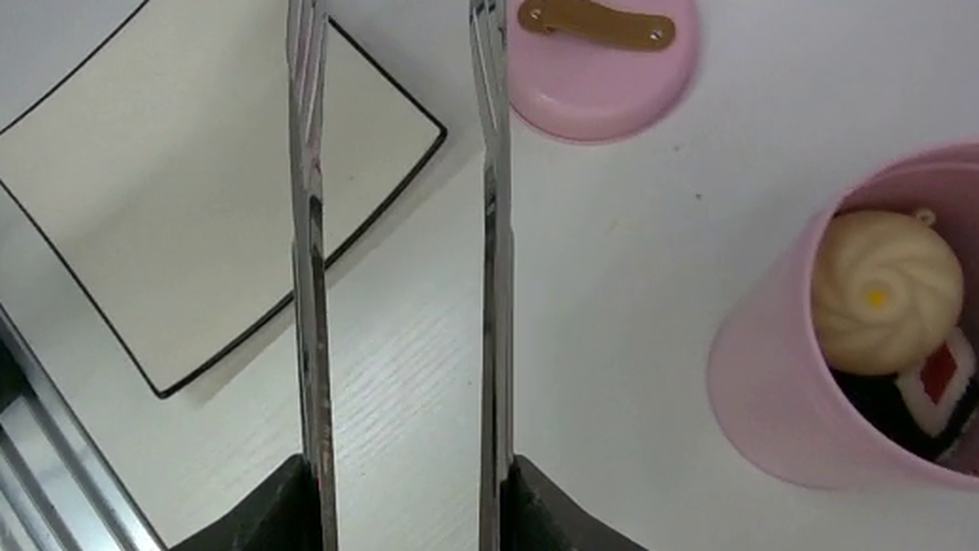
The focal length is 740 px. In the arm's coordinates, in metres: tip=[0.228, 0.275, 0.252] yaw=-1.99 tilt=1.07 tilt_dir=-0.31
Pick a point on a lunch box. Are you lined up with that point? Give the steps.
Lunch box: at (796, 389)
Spot straight below the gripper: (503, 497)
Error right in the image ~ 0.109 m
Error up in the image ~ 0.031 m
Image right, in the arm's axes = (cos(yaw), sin(yaw)) = (cos(-1.99), sin(-1.99)) = (-0.407, -0.913)
Image up, in the arm's axes = (-sin(yaw), cos(yaw)) = (0.913, -0.407)
Move = error right * image right + error up * image up = 0.109 * (-0.407, -0.913) + 0.031 * (0.913, -0.407) = (-0.016, -0.112) m
Target = tip + move = (0.228, 0.275) + (-0.016, -0.112) = (0.212, 0.163) m
Distance to move = sqrt((-0.016)**2 + (-0.112)**2) = 0.113 m
Lined up (within 0.02 m)? 0.113 >= 0.02, so no
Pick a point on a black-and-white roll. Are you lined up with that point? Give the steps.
Black-and-white roll: at (942, 389)
Spot straight below the gripper: (503, 497)
Error right in the image ~ 0.175 m
Error up in the image ~ 0.035 m
Image right, in the arm's axes = (cos(yaw), sin(yaw)) = (cos(-1.99), sin(-1.99)) = (-0.407, -0.913)
Image up, in the arm's axes = (-sin(yaw), cos(yaw)) = (0.913, -0.407)
Move = error right * image right + error up * image up = 0.175 * (-0.407, -0.913) + 0.035 * (0.913, -0.407) = (-0.039, -0.174) m
Target = tip + move = (0.228, 0.275) + (-0.039, -0.174) = (0.189, 0.101) m
Distance to move = sqrt((-0.039)**2 + (-0.174)**2) = 0.178 m
Lined up (within 0.02 m)? 0.178 >= 0.02, so no
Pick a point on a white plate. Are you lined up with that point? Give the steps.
White plate: at (193, 144)
Spot straight below the gripper: (503, 497)
Error right in the image ~ -0.176 m
Error up in the image ~ 0.209 m
Image right, in the arm's axes = (cos(yaw), sin(yaw)) = (cos(-1.99), sin(-1.99)) = (-0.407, -0.913)
Image up, in the arm's axes = (-sin(yaw), cos(yaw)) = (0.913, -0.407)
Move = error right * image right + error up * image up = -0.176 * (-0.407, -0.913) + 0.209 * (0.913, -0.407) = (0.262, 0.076) m
Target = tip + move = (0.228, 0.275) + (0.262, 0.076) = (0.490, 0.351) m
Distance to move = sqrt(0.262**2 + 0.076**2) = 0.273 m
Lined up (within 0.02 m)? 0.273 >= 0.02, so no
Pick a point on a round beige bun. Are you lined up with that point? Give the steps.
Round beige bun: at (881, 285)
Spot straight below the gripper: (503, 497)
Error right in the image ~ 0.139 m
Error up in the image ~ 0.064 m
Image right, in the arm's axes = (cos(yaw), sin(yaw)) = (cos(-1.99), sin(-1.99)) = (-0.407, -0.913)
Image up, in the arm's axes = (-sin(yaw), cos(yaw)) = (0.913, -0.407)
Move = error right * image right + error up * image up = 0.139 * (-0.407, -0.913) + 0.064 * (0.913, -0.407) = (0.002, -0.153) m
Target = tip + move = (0.228, 0.275) + (0.002, -0.153) = (0.230, 0.122) m
Distance to move = sqrt(0.002**2 + (-0.153)**2) = 0.153 m
Lined up (within 0.02 m)? 0.153 >= 0.02, so no
